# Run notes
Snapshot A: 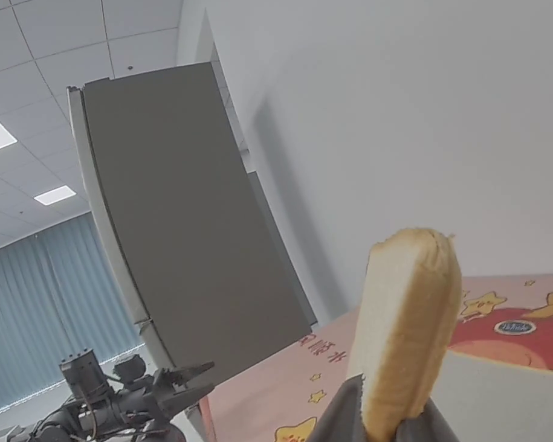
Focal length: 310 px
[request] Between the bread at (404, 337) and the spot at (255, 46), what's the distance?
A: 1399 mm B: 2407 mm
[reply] A
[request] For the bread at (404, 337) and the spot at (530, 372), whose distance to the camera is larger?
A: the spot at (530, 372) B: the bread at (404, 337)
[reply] A
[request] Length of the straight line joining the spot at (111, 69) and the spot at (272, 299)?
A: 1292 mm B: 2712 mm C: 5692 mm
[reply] B
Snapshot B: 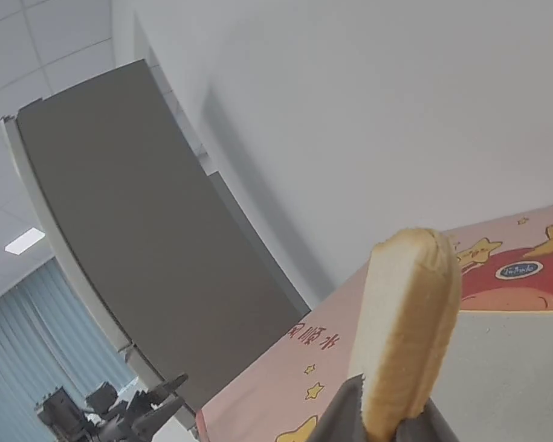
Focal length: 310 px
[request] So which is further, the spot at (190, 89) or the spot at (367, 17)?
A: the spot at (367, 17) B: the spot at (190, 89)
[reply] B
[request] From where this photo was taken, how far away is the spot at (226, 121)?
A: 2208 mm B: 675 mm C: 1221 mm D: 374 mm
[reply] C
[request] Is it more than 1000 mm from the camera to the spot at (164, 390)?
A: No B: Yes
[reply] A
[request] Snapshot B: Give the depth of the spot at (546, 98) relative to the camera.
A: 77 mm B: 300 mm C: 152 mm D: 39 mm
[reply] B
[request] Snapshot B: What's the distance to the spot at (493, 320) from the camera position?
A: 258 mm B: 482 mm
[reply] A
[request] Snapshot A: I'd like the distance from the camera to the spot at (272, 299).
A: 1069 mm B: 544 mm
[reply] A
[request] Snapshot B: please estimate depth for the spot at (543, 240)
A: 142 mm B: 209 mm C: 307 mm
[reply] C
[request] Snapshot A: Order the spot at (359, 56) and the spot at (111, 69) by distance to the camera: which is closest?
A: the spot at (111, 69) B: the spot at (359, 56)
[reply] B
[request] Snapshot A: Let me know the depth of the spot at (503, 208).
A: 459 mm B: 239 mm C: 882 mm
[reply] A
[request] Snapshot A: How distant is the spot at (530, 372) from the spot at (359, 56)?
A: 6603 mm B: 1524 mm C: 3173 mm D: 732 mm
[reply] D
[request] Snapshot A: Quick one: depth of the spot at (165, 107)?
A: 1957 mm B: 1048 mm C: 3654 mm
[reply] B
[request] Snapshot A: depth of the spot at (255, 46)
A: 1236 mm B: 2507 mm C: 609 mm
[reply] A
